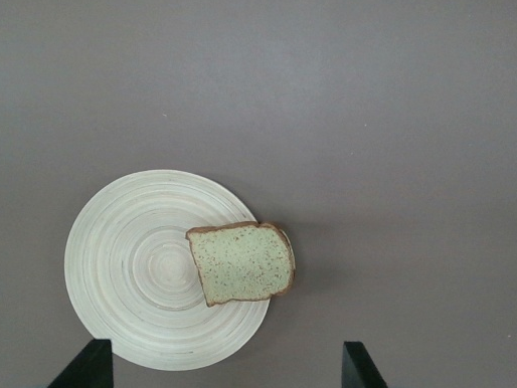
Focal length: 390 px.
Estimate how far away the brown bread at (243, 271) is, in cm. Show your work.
True size ≈ 11.3 cm
Opposite edges: (237, 222), (247, 301)
Size in pixels = √((247 - 237)² + (301 - 222)²) = 80 px
Distance = focal length × true size / size in pixels = 390 × 11.3 / 80 = 55.1 cm
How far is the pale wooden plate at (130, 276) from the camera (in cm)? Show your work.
True size ≈ 30.6 cm
Opposite edges: (145, 170), (180, 369)
Size in pixels = √((180 - 145)² + (369 - 170)²) = 202 px
Distance = focal length × true size / size in pixels = 390 × 30.6 / 202 = 59.1 cm
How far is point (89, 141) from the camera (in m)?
0.562
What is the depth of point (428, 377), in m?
0.602
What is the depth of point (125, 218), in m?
0.570
